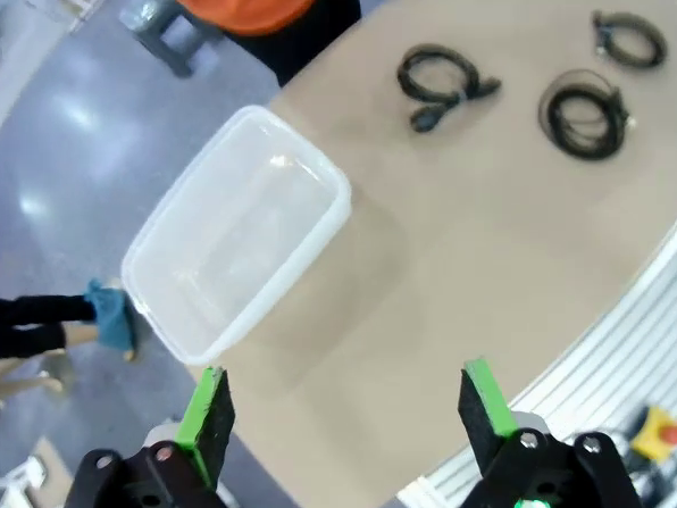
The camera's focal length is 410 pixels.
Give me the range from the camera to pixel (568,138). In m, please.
0.520 m
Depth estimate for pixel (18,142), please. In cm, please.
230.2 cm
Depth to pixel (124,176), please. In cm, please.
191.5 cm
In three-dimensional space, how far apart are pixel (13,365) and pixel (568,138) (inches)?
78.8 in
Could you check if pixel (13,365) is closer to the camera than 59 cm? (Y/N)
N
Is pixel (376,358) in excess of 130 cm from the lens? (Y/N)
N
